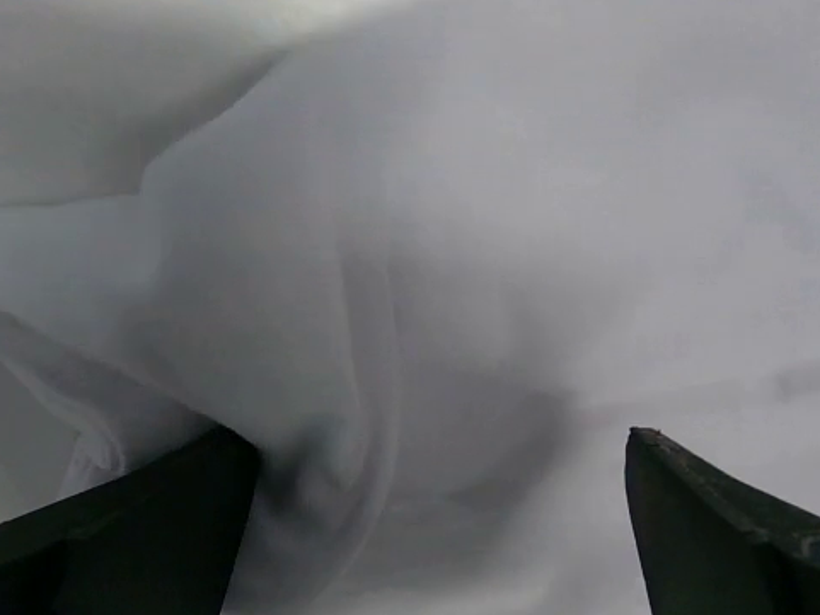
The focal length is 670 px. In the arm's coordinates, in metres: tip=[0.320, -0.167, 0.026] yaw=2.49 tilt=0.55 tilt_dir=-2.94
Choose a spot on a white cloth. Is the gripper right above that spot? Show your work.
White cloth: at (508, 224)
Where the gripper would land: (413, 407)
Error right in the image ≈ 0.024 m
Error up in the image ≈ 0.043 m
Image right, in the arm's axes = (cos(yaw), sin(yaw)) = (cos(2.49), sin(2.49)) = (-0.795, 0.606)
Image up, in the arm's axes = (-sin(yaw), cos(yaw)) = (-0.606, -0.795)
Move = error right × image right + error up × image up = 0.024 × (-0.795, 0.606) + 0.043 × (-0.606, -0.795) = (-0.045, -0.020) m
New position = tip + move = (0.320, -0.167) + (-0.045, -0.020) = (0.275, -0.187) m
Distance to move = √((-0.045)² + (-0.020)²) = 0.049 m
Lined up (within 0.02 m)? 0.049 ≥ 0.02, so no
